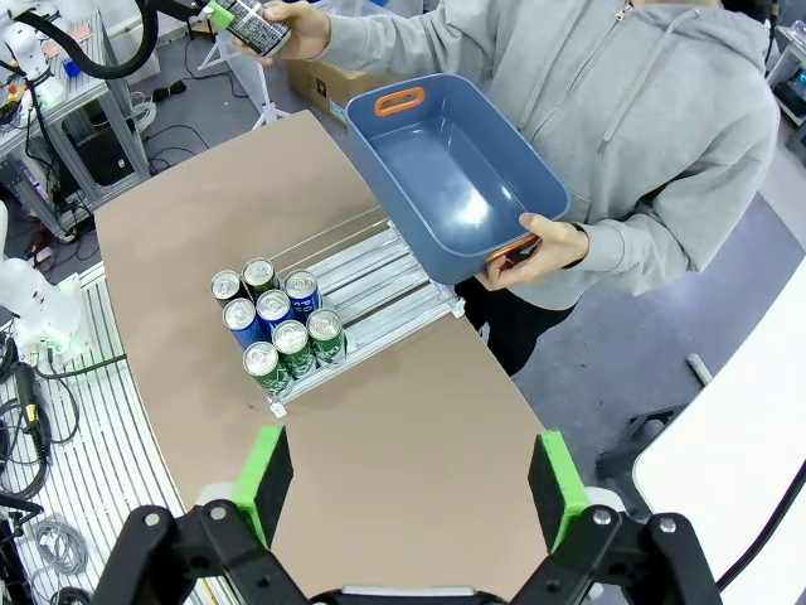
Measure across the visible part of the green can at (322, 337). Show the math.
Actual span ≈ 4.8 cm
Opposite edges: (311, 341), (343, 331)
Apparent span = √((343 - 311)² + (341 - 331)²) = 34 px
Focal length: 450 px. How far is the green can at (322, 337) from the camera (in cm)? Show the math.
Distance from the camera = focal length · actual span / apparent span = 450 · 4.8 / 34 = 63.5 cm
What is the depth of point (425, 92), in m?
0.613
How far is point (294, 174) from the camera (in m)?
0.953
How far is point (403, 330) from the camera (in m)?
0.797
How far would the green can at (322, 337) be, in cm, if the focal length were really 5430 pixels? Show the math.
Distance from the camera = focal length · actual span / apparent span = 5430 · 4.8 / 34 = 766.6 cm
